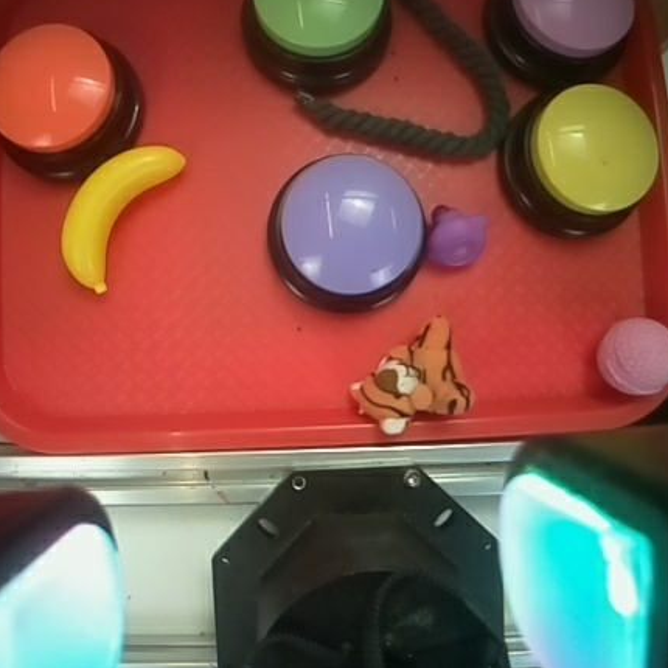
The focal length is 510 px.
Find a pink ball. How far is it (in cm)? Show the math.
Pixel: (639, 358)
Edge pixels: (639, 317), (639, 395)
Span in the image = 395 - 317 = 78 px
True span ≈ 4.1 cm
Depth = focal length * true span / span in the image = 510 * 4.1 / 78 = 26.8 cm
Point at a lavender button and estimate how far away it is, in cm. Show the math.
Pixel: (350, 230)
Edge pixels: (267, 233), (426, 233)
Span in the image = 426 - 267 = 159 px
True span ≈ 8.0 cm
Depth = focal length * true span / span in the image = 510 * 8.0 / 159 = 25.7 cm
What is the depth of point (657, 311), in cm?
28.3
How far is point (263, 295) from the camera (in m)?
0.284
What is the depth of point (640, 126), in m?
0.257
